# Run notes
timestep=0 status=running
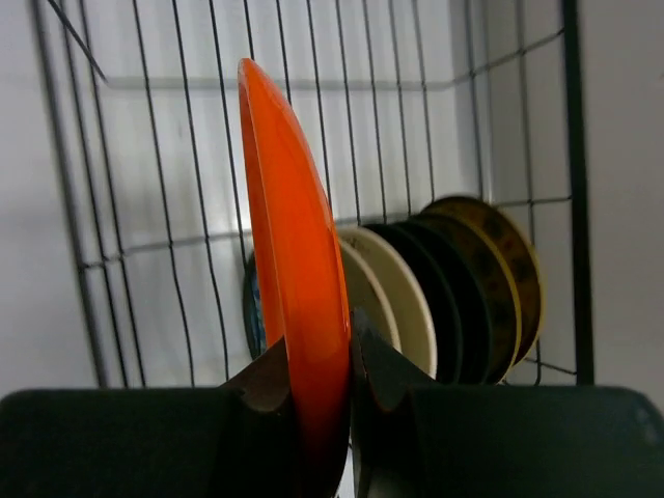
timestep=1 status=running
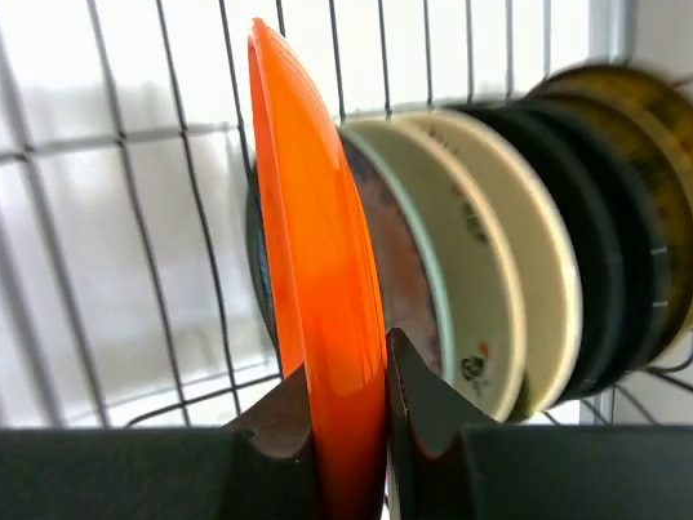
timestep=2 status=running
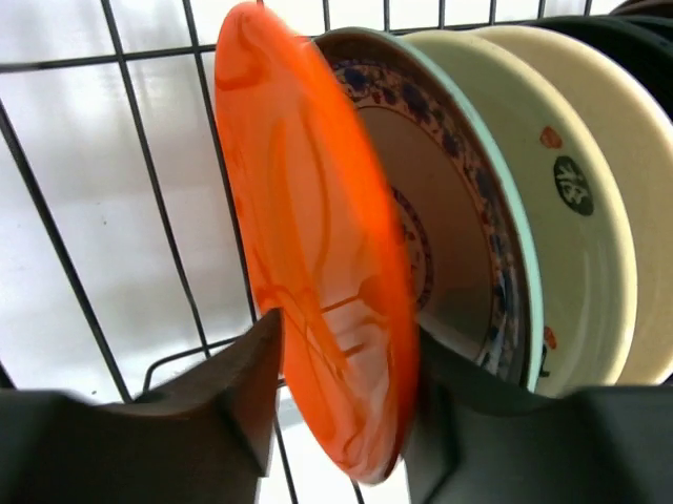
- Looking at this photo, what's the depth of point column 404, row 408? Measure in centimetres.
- around 10.2 cm
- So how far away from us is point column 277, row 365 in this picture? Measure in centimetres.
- around 13.3 cm
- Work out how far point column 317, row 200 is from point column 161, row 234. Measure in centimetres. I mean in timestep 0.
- around 25.8 cm
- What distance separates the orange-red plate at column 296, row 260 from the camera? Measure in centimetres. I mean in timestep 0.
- around 8.2 cm
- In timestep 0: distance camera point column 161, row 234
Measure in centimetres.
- around 30.9 cm
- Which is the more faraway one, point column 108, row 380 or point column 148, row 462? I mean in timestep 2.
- point column 108, row 380
